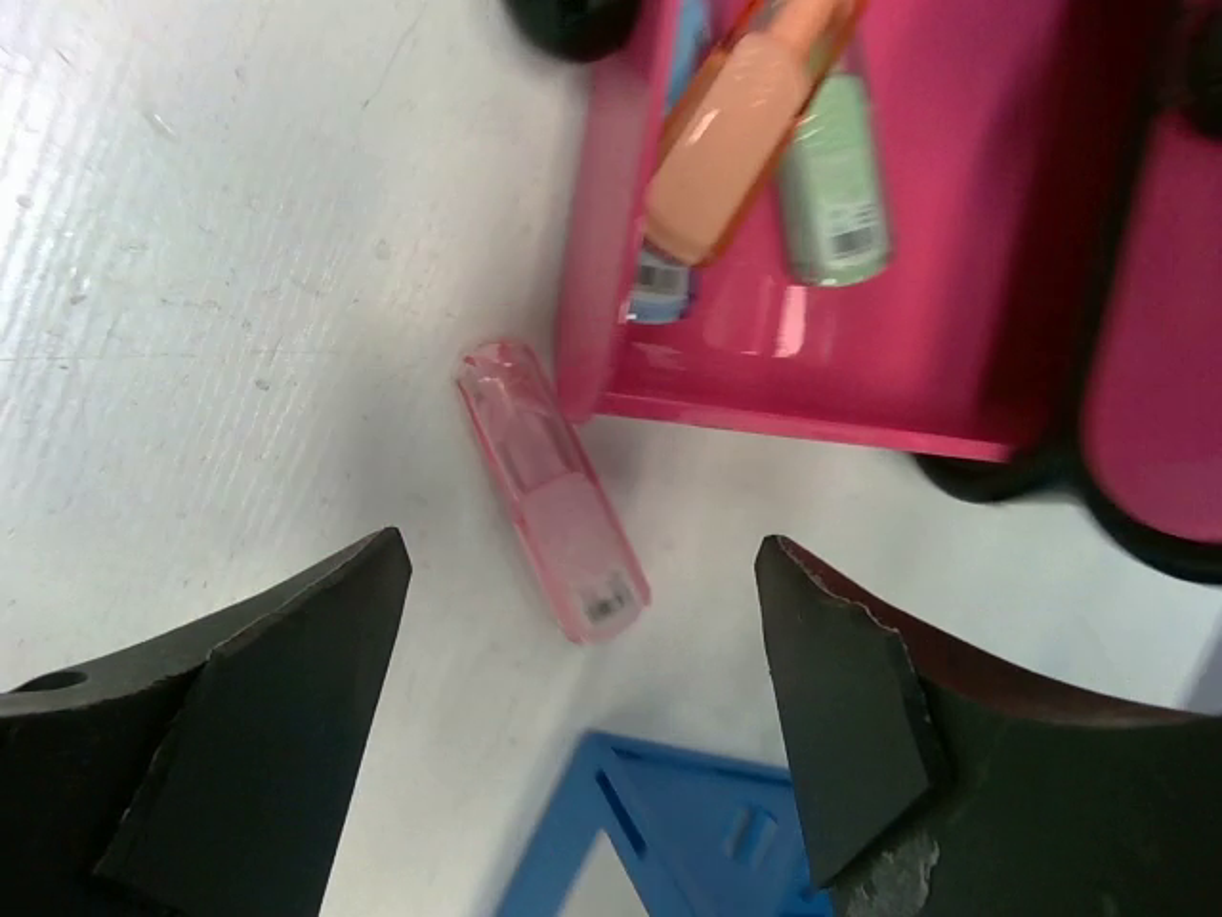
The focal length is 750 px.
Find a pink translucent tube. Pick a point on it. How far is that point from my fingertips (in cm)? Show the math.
Where the fingertips would meet: at (579, 553), depth ~ 14.9 cm
Pink translucent tube: at (548, 490), depth ~ 18.8 cm
Ahead = object depth - fingertip depth = 18.8 - 14.9 = 3.9 cm
Right of the fingertips ~ -0.9 cm
Down from the fingertips ~ -1.1 cm
Total distance = sqrt(ahead**2 + right**2 + down**2) = sqrt(3.9**2 + (-0.9)**2 + (-1.1)**2) = 4.2 cm
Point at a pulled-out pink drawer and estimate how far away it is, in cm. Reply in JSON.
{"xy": [596, 287], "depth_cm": 15.9}
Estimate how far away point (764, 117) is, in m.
0.157
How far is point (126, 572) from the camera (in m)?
0.167
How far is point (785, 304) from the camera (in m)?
0.202
